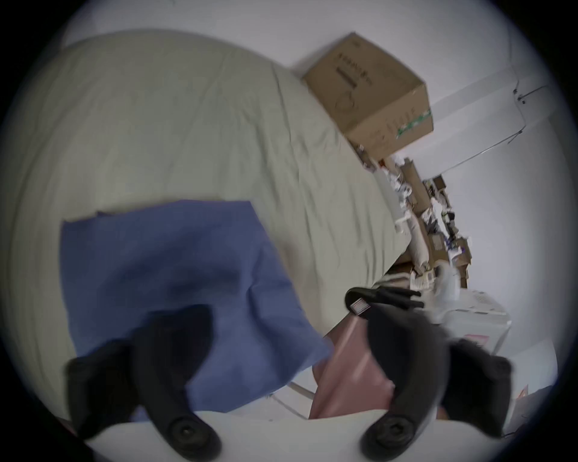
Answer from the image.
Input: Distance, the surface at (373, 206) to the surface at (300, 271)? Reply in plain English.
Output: The straight-line distance between the surface at (373, 206) and the surface at (300, 271) is 45.9 cm.
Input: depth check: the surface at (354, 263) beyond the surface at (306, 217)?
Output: Yes
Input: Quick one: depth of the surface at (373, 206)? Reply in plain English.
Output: The camera is separated from the surface at (373, 206) by 56.4 cm.
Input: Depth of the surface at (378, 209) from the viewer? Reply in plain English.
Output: The estimated depth of the surface at (378, 209) from the camera is 59.1 cm.
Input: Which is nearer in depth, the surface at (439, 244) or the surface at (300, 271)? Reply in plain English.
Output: Between the surface at (439, 244) and the surface at (300, 271), the one that comes first in depth is the surface at (300, 271).
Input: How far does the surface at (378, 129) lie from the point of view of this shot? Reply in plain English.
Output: The depth of the surface at (378, 129) is 68.6 cm.
